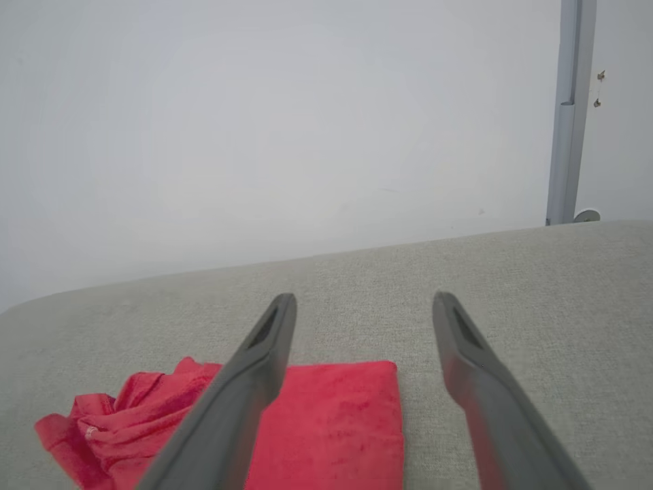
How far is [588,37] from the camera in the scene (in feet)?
1.296

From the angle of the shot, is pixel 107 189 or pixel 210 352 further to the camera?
pixel 107 189

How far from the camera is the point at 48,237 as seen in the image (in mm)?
715

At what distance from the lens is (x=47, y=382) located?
0.372m

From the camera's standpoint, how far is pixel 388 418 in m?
0.191

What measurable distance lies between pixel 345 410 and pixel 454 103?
434 mm

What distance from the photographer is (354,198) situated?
565 mm

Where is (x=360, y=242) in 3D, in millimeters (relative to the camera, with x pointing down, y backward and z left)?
(-4, -610, -62)

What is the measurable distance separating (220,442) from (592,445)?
0.212 m

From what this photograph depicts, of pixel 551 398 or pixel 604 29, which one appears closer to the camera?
pixel 551 398

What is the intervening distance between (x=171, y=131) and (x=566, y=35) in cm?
58.4

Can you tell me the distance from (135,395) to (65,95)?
0.524 m

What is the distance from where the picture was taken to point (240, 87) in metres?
0.497

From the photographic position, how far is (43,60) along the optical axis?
0.510 metres

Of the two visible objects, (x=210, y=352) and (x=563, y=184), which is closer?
(x=210, y=352)

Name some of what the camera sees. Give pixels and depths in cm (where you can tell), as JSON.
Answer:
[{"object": "garment", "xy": [329, 422]}, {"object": "post", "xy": [570, 109], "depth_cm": 43.9}, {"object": "cushion", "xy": [601, 327], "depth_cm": 22.9}]

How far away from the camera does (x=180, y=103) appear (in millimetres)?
523

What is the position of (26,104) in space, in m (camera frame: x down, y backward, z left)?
(-0.227, -0.558, 0.485)
